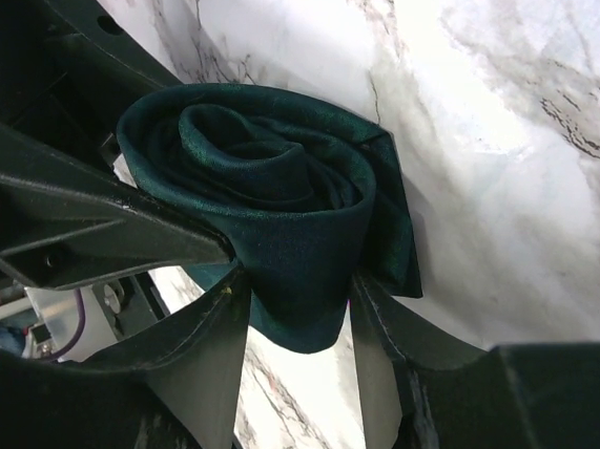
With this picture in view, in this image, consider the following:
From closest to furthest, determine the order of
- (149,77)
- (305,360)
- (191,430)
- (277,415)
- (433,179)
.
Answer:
(191,430) < (433,179) < (149,77) < (305,360) < (277,415)

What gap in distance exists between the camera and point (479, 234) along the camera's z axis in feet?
0.406

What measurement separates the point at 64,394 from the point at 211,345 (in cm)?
4.9

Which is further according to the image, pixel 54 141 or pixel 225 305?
pixel 54 141

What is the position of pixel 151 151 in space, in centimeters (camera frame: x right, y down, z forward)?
(-4.8, -2.4, 13.4)

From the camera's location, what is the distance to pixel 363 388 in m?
0.118

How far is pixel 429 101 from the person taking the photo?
4.83 inches

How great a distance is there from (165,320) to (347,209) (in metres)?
0.059

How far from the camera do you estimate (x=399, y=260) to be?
13.9 centimetres

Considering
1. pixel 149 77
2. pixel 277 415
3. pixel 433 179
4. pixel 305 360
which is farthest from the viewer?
pixel 277 415

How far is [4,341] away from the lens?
1.970 m

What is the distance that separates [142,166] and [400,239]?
0.282 ft

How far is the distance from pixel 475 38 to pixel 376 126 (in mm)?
41

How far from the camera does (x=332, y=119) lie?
0.467ft

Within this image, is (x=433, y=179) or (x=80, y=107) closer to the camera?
(x=433, y=179)

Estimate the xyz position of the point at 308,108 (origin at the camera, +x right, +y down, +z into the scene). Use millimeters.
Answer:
(3, -41, 144)

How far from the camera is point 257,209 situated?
13.0 centimetres

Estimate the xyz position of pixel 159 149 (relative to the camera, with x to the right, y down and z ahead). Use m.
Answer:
(-0.046, -0.025, 0.136)

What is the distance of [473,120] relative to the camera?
11.5 cm

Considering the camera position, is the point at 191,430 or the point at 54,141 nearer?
the point at 191,430

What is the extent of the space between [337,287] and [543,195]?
69 millimetres

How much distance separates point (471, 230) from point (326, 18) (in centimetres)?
8.6

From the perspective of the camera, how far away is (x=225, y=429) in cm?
10.7
